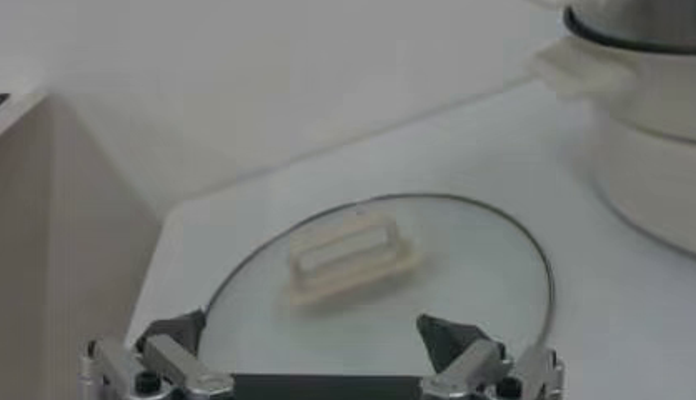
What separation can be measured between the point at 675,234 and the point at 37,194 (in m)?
0.693

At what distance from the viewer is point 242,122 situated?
67.0 cm

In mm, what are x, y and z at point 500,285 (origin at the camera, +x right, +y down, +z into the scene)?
(109, 62, 410)

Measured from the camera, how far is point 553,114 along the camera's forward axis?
59.4 centimetres

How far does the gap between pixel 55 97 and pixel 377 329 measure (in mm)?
487

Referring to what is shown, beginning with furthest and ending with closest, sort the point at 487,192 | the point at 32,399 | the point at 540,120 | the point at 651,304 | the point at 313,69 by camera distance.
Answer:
the point at 32,399
the point at 313,69
the point at 540,120
the point at 487,192
the point at 651,304

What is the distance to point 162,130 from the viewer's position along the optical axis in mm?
664

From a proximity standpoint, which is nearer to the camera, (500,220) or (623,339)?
(623,339)

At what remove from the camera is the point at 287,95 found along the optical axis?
0.661 meters

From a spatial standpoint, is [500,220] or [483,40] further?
[483,40]

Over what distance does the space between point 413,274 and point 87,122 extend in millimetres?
453

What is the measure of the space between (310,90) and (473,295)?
35.0cm

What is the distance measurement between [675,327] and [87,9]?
618 mm

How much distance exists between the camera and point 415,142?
641 millimetres

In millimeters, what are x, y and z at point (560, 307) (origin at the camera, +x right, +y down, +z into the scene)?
(140, 71, 380)

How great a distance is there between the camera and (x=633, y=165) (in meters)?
0.383

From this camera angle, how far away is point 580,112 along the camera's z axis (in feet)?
1.899

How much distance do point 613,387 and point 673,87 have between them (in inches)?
6.67

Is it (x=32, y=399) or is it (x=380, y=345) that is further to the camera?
(x=32, y=399)

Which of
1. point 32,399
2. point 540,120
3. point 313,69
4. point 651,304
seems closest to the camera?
point 651,304

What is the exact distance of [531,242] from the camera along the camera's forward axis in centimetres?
43.9

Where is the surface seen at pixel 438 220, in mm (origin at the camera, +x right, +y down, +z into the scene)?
(79, 18, 496)

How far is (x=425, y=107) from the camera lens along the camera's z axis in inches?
27.02
